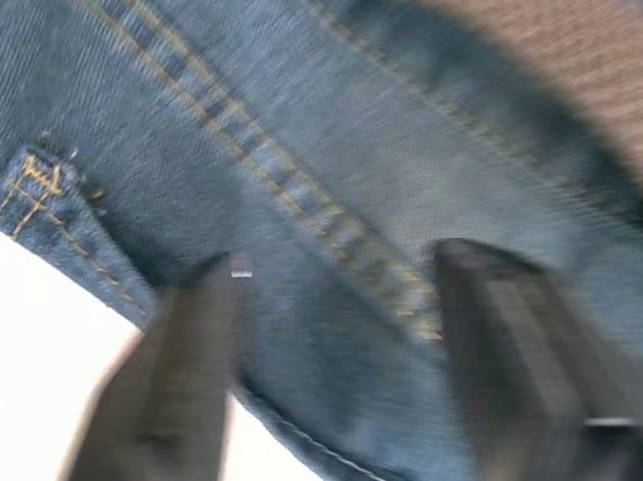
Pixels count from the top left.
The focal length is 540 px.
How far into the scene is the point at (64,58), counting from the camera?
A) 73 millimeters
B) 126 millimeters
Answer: B)
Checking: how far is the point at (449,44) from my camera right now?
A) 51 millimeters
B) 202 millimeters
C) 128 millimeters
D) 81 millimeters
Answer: C)
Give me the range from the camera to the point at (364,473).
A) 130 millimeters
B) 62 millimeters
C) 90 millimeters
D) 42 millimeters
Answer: A)
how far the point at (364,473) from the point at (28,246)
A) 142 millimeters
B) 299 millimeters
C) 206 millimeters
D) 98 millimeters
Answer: D)
